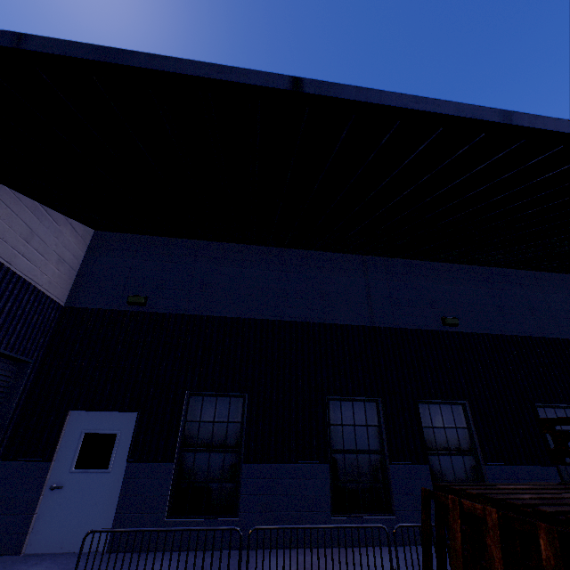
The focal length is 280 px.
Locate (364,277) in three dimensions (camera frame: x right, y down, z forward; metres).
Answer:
(2.58, -0.25, 9.23)

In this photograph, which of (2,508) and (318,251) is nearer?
(2,508)

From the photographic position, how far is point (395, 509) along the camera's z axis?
646 centimetres

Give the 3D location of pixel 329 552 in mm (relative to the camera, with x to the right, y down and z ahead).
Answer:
(911, 5418, 5770)

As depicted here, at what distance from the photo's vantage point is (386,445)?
7.09 metres

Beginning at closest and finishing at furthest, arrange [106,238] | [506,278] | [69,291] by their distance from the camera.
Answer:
1. [69,291]
2. [106,238]
3. [506,278]

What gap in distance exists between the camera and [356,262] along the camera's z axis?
946 centimetres

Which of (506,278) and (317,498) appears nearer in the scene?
(317,498)

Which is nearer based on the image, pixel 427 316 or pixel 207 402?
pixel 207 402

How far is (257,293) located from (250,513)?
5201 mm

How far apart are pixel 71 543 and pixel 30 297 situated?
5.08 meters

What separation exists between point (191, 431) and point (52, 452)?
280 centimetres

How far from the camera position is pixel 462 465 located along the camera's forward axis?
284 inches

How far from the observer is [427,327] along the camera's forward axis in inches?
343

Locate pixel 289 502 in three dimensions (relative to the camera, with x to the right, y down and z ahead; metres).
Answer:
(0.09, 4.78, 6.25)

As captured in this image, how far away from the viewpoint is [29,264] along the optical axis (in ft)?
20.7

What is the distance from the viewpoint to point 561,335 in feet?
30.2

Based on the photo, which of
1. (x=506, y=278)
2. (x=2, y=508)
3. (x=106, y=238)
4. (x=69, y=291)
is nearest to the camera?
(x=2, y=508)

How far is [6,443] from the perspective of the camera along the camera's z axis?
19.9 feet

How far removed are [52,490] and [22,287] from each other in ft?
14.1

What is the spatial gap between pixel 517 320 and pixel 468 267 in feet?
7.18

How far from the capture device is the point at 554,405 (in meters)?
8.20

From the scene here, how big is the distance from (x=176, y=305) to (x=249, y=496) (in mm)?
4960
